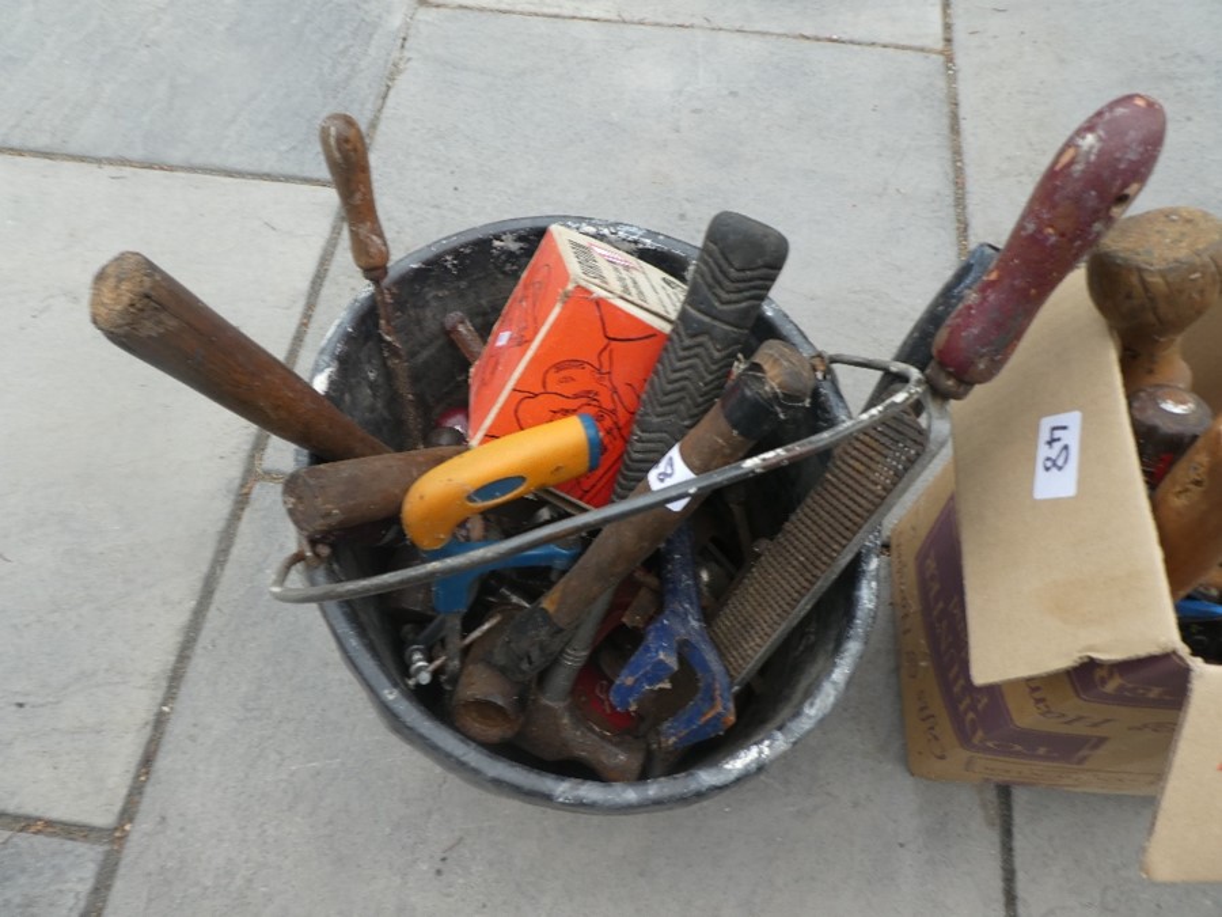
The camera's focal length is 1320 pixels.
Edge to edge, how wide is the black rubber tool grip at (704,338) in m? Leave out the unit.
0.034

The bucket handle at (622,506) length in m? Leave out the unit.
0.308

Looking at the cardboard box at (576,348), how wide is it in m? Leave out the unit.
0.087

